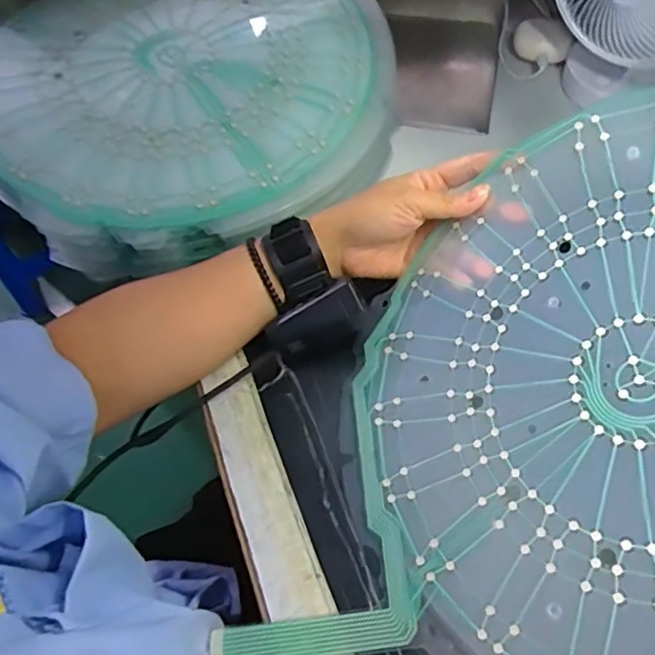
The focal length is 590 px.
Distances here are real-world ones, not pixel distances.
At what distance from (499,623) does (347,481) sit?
123 millimetres

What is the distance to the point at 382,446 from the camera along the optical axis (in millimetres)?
388

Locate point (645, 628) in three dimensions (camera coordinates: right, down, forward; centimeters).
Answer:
(15.5, 14.6, 27.4)

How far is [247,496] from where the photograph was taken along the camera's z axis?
39.0cm

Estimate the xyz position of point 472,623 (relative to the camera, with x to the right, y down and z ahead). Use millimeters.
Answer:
(81, 164, 320)

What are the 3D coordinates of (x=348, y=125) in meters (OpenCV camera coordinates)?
(0.019, -0.168, 0.484)

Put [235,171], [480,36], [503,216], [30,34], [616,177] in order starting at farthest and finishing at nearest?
1. [480,36]
2. [30,34]
3. [235,171]
4. [503,216]
5. [616,177]

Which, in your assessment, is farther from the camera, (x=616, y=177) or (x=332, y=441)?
(x=332, y=441)

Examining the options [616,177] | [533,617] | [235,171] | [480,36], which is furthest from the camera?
[480,36]

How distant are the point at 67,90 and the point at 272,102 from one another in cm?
17.2

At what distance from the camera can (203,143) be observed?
0.49 metres

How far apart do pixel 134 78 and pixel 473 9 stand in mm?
365

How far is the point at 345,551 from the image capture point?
1.205ft

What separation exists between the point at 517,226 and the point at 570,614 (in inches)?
9.23

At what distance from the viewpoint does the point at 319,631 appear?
34.4cm

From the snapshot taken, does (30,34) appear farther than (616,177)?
Yes

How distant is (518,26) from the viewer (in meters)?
0.58

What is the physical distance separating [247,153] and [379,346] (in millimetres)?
193

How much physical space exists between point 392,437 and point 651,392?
161mm

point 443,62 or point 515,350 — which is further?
point 443,62

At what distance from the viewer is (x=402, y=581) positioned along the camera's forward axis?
1.139 feet

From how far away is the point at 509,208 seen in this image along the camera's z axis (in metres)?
0.39

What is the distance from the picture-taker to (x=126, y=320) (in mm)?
405
